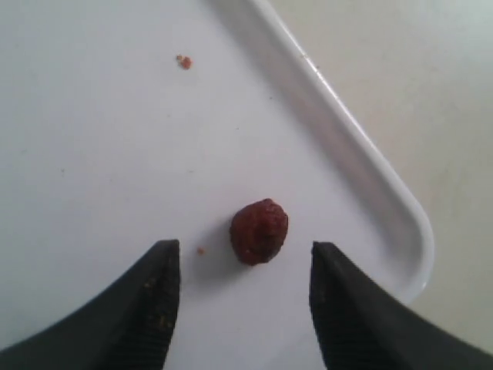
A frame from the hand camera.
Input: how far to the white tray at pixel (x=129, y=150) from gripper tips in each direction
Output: Left by 0.051 metres / up by 0.022 metres / forward by 0.051 metres.
